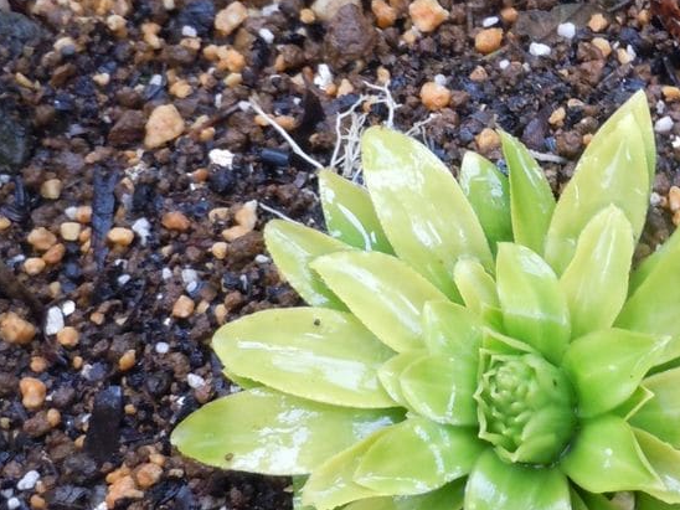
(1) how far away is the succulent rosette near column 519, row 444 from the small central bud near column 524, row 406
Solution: About 0.7 cm
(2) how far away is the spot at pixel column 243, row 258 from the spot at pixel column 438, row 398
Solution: About 7.7 cm
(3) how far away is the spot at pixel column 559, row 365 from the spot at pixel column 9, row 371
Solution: About 12.4 cm
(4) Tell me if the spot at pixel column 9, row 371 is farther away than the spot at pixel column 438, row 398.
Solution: Yes
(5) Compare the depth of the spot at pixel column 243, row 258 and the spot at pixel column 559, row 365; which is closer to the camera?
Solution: The spot at pixel column 559, row 365
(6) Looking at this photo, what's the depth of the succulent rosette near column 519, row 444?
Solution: About 25.8 cm
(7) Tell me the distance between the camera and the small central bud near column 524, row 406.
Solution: About 26.0 cm
